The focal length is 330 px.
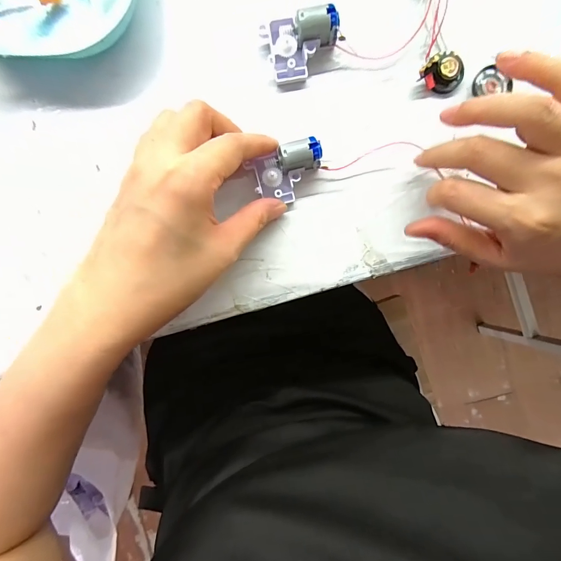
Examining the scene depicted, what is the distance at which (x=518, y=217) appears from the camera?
0.175 meters

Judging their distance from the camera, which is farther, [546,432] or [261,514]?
[546,432]

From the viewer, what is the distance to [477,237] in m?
0.208

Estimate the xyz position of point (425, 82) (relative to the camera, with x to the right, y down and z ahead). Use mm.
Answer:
(99, -135, 235)

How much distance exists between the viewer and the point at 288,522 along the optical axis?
0.178m

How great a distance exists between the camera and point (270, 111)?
0.761 feet

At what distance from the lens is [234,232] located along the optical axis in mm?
194

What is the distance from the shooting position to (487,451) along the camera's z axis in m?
0.218

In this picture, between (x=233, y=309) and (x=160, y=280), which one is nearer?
(x=160, y=280)

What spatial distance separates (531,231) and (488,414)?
1061 mm

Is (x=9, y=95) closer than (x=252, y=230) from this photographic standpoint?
No

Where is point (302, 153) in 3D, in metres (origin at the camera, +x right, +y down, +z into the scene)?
(0.013, -0.080, 0.215)

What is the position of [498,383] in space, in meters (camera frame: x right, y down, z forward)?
(0.672, 0.320, 1.001)

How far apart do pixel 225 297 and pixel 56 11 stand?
21.6cm

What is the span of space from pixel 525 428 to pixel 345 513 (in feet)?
3.770

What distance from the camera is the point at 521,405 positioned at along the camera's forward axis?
1008mm

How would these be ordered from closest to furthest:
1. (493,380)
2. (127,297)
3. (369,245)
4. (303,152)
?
(127,297) < (303,152) < (369,245) < (493,380)

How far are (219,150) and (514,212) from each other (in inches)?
6.20

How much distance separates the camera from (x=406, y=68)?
9.30 inches

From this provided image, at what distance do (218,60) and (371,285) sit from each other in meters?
0.868

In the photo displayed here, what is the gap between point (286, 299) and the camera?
0.772 feet

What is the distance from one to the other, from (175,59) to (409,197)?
19.1 cm

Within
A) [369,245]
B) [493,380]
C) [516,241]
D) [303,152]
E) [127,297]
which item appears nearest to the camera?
[127,297]
